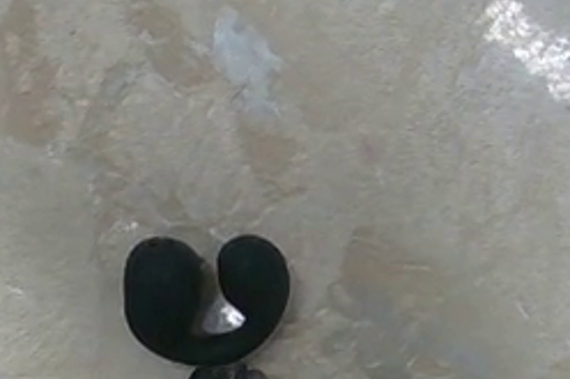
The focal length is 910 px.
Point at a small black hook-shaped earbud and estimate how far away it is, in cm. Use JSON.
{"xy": [164, 290], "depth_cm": 14.7}
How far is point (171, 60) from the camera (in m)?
0.15
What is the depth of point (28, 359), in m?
0.16
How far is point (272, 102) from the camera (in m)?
0.15
